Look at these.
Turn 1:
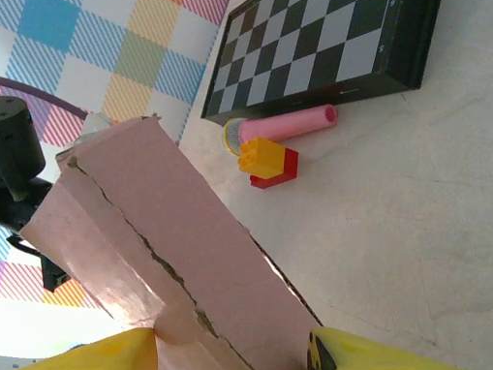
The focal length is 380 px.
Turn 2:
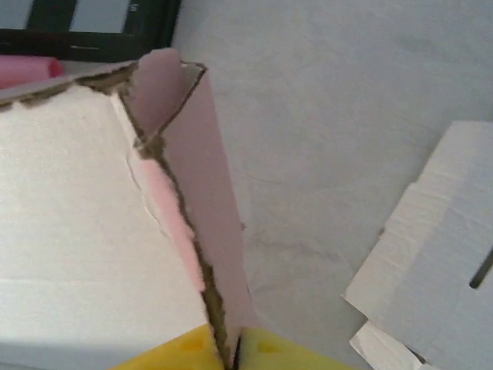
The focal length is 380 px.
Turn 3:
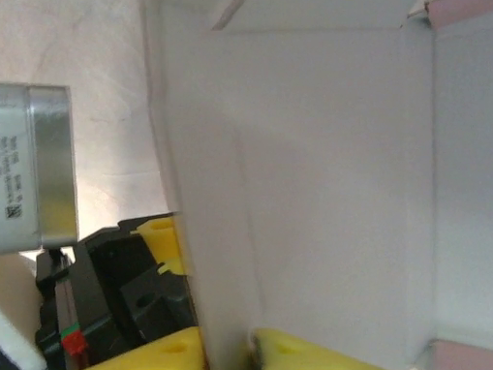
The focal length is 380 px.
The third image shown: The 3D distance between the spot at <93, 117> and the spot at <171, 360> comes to 32.8 centimeters.
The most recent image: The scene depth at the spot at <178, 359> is 7.1 centimeters.
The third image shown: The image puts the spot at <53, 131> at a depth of 8.9 centimeters.
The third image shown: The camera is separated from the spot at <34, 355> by 10.2 centimeters.
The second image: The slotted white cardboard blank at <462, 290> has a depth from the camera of 19.9 centimeters.
